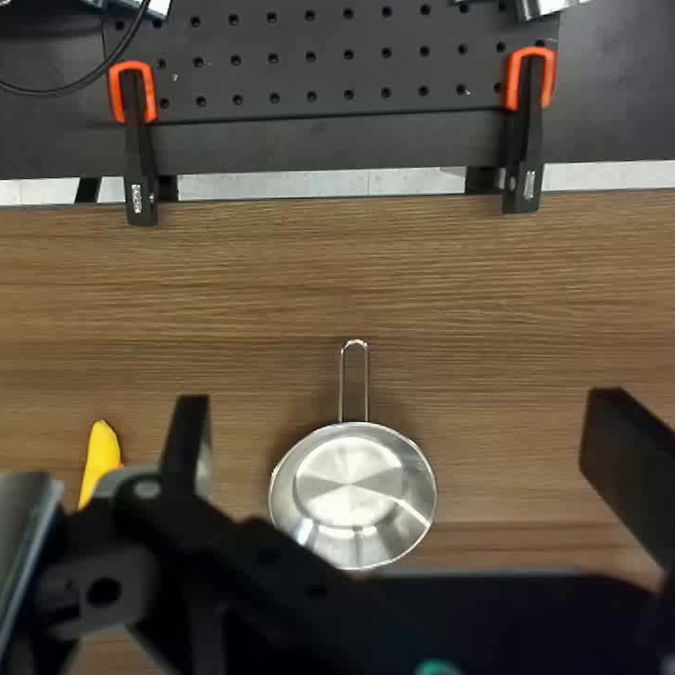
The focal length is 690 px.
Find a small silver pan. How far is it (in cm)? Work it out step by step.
Position in the image: (353, 479)
Edges: (312, 433), (436, 501)
Span in the image = √((436 - 312)² + (501 - 433)²) = 141 px
Actual span ≈ 11.6 cm
Distance = focal length · actual span / span in the image = 690 · 11.6 / 141 = 56.8 cm
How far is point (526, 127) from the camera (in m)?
0.442
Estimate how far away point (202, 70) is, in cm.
46.0
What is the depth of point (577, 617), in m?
0.089
